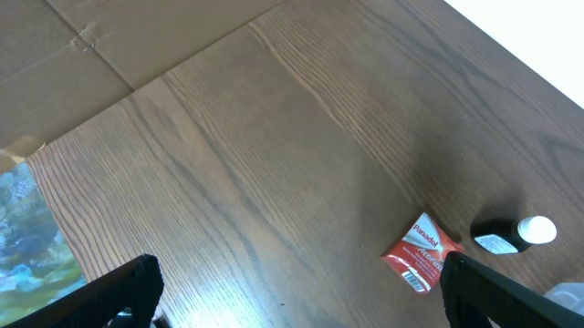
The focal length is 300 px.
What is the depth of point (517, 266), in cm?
42.3
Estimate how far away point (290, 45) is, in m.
0.56
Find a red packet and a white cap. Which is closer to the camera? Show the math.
Red packet: at (416, 256), depth ≈ 39.5 cm
White cap: at (536, 227), depth ≈ 33.4 cm
Depths: 33.4 < 39.5
Closer: white cap
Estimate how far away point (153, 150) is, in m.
0.49
